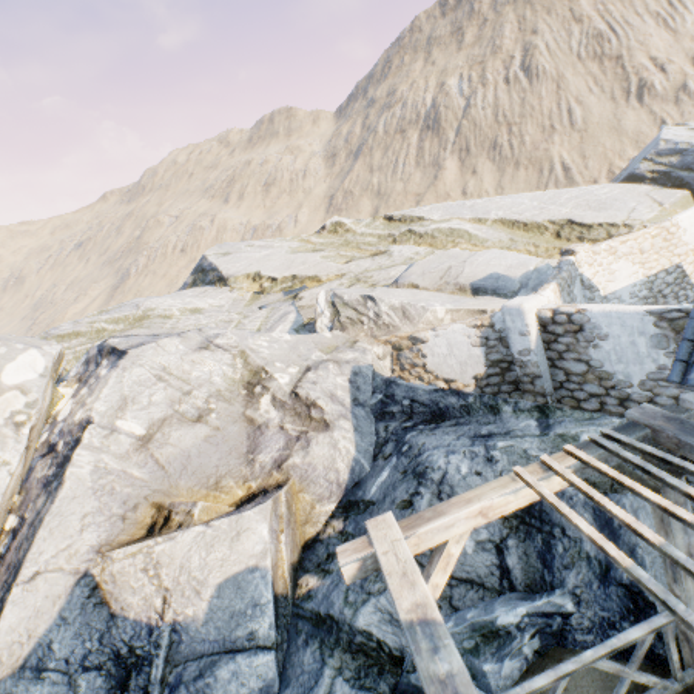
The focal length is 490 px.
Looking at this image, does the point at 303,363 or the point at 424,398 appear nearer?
the point at 424,398

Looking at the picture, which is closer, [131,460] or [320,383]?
[131,460]

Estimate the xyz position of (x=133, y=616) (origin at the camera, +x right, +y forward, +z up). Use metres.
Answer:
(-2.78, 7.14, -3.53)

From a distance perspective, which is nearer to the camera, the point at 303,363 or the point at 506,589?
the point at 506,589

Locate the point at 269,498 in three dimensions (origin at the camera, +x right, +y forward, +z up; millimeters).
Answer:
(-1134, 7795, -2260)

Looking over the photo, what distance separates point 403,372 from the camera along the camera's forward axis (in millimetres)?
11785

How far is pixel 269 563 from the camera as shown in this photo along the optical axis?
23.3ft

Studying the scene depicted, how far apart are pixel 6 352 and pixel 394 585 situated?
318 inches

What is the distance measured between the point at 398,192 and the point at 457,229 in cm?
4458

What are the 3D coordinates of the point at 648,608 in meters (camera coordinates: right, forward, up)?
(3.55, 5.71, -3.05)

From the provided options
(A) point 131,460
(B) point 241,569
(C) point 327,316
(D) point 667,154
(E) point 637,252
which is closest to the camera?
(B) point 241,569

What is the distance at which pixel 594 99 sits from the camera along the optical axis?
49.6 meters

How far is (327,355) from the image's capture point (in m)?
10.9

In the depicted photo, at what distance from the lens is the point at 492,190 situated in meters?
51.2

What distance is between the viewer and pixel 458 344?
10.8 meters

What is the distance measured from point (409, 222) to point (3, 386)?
1626cm

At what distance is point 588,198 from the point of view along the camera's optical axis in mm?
20459

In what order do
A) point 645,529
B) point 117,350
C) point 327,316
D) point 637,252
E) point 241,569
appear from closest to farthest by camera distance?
1. point 645,529
2. point 241,569
3. point 117,350
4. point 327,316
5. point 637,252

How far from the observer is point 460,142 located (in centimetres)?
5849

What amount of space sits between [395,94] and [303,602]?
271ft

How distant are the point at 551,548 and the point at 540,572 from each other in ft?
1.13

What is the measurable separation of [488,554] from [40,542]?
6094 mm

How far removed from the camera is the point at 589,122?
158 ft
